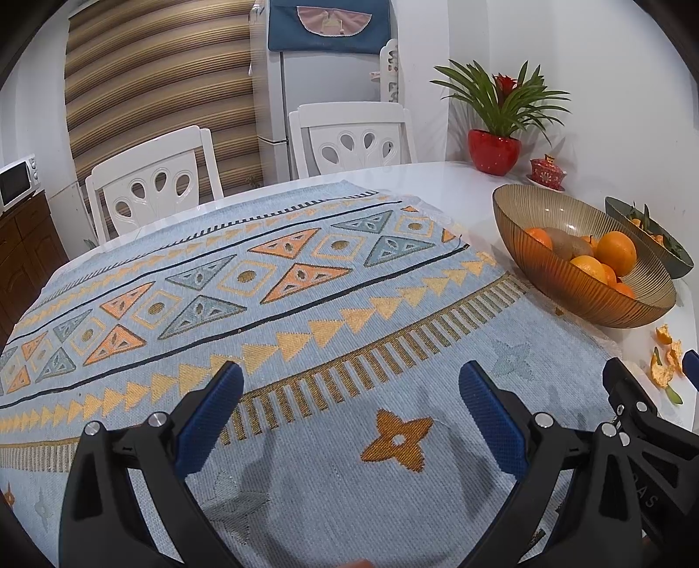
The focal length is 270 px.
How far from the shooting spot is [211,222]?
362 mm

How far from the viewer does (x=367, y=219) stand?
1.078 feet

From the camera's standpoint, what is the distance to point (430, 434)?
0.13 meters

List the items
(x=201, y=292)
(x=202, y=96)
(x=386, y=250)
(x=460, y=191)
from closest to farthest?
1. (x=201, y=292)
2. (x=386, y=250)
3. (x=460, y=191)
4. (x=202, y=96)

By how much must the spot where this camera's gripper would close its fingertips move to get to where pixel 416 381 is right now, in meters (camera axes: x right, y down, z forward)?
(0.042, 0.024, 0.032)

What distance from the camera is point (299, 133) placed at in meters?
0.58

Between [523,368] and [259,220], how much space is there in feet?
1.10

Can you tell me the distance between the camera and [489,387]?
0.281ft

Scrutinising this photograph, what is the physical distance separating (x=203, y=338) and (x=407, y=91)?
92.0cm

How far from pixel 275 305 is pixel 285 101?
1.03 metres

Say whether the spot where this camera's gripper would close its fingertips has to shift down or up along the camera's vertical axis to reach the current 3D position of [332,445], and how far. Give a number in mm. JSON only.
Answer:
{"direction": "down", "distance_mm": 51}

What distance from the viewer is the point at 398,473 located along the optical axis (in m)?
0.12

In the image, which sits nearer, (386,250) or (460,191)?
(386,250)

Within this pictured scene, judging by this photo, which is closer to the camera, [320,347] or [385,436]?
[385,436]

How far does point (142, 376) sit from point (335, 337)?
16.1 centimetres

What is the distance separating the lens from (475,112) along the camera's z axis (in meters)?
0.63

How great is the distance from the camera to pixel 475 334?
18.8cm

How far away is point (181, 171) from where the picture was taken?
1.742ft

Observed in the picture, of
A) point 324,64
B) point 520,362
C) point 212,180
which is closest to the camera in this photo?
point 520,362

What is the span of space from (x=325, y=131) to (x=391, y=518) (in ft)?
2.39

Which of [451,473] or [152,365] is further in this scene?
[152,365]

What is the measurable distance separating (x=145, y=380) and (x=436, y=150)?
86.1 centimetres

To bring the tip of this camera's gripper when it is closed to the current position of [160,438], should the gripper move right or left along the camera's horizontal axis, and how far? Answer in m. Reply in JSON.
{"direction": "left", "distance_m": 0.054}

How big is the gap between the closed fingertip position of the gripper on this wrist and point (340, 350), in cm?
5.5

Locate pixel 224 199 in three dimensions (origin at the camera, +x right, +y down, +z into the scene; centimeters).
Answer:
(-25.4, -18.2, 48.5)

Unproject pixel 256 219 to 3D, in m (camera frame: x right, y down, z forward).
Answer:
(-0.129, -0.096, 0.347)

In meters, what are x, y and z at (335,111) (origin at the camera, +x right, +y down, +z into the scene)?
(-0.038, -0.458, 0.588)
